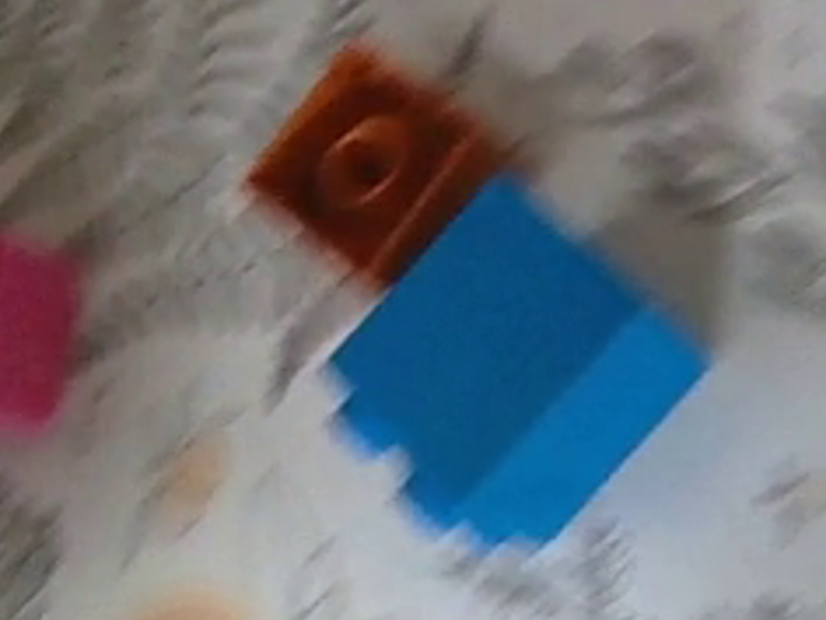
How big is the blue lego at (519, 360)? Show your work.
Actual size ~ 4.1 cm
Edge pixels: (406, 485), (607, 266)
Size in the image = sqrt((607 - 406)**2 + (485 - 266)**2) = 297 px
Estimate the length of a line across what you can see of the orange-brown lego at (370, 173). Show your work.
Actual size ~ 2.9 cm
Edge pixels: (320, 239), (434, 93)
Size in the image = sqrt((434 - 320)**2 + (239 - 93)**2) = 185 px
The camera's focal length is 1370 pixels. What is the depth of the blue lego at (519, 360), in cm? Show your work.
Depth = focal length * actual size / size in the image = 1370 * 4.1 / 297 = 18.9 cm
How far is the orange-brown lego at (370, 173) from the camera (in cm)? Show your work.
Depth = focal length * actual size / size in the image = 1370 * 2.9 / 185 = 21.5 cm
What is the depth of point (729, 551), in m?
0.196
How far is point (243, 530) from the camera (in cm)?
22.6
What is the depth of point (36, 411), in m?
0.244
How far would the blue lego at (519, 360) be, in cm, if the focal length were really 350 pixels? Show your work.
Depth = focal length * actual size / size in the image = 350 * 4.1 / 297 = 4.8 cm
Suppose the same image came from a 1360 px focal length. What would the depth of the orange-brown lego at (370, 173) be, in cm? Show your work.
Depth = focal length * actual size / size in the image = 1360 * 2.9 / 185 = 21.3 cm
